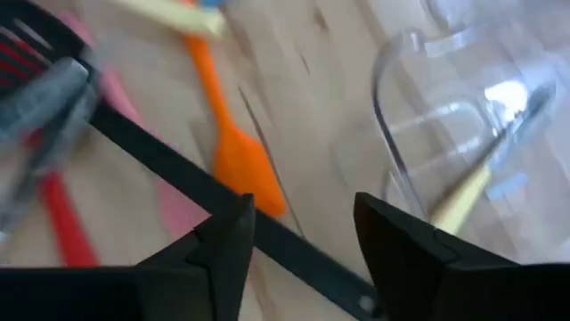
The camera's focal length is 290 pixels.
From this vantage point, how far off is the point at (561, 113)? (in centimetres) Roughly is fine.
Approx. 24cm.
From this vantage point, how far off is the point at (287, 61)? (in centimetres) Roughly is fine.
Approx. 23cm.
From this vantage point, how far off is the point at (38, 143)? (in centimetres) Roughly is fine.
Approx. 19cm.
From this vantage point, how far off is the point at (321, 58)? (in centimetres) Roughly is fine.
Approx. 23cm.
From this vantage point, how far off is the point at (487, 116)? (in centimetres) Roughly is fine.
Approx. 24cm.
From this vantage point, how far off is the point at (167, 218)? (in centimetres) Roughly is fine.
Approx. 19cm.
